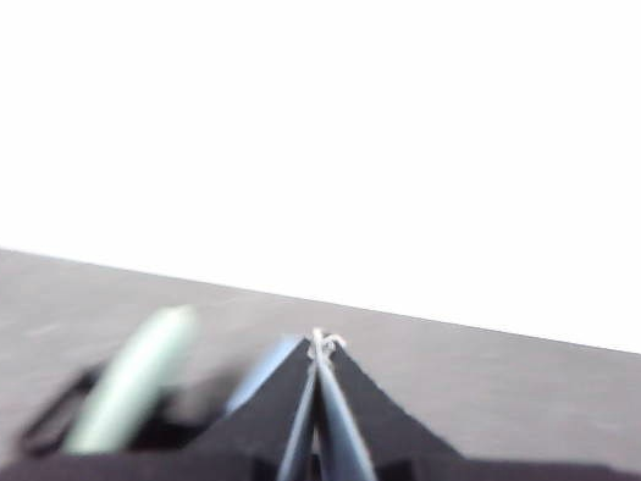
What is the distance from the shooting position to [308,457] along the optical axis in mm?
118

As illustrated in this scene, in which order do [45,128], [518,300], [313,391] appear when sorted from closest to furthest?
[313,391] → [518,300] → [45,128]

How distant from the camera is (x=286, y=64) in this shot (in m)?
0.76

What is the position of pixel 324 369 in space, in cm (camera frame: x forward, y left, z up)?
(11.0, -0.1, -2.6)

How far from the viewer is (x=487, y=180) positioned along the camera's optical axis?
29.99 inches

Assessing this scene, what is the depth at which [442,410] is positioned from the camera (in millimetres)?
680

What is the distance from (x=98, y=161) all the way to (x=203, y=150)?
18.8 cm

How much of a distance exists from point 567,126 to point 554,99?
0.04 meters

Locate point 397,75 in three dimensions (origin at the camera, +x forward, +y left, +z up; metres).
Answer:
(0.735, -0.103, 0.221)

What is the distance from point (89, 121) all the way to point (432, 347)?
63.0 cm

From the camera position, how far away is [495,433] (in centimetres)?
65.0

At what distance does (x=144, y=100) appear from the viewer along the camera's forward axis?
834 mm

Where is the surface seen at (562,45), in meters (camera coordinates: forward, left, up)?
(0.677, -0.296, 0.239)

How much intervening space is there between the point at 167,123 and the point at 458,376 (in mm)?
561

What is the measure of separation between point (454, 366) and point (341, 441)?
69.7cm

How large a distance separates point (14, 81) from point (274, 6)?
1.454ft

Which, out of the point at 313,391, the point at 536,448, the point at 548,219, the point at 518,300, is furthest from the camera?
the point at 518,300

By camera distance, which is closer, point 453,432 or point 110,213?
point 453,432

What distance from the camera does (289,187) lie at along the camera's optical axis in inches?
33.14

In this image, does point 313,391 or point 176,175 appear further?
point 176,175

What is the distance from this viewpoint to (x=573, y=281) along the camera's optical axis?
2.587ft

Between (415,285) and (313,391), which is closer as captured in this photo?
(313,391)

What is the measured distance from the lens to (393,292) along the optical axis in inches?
34.64
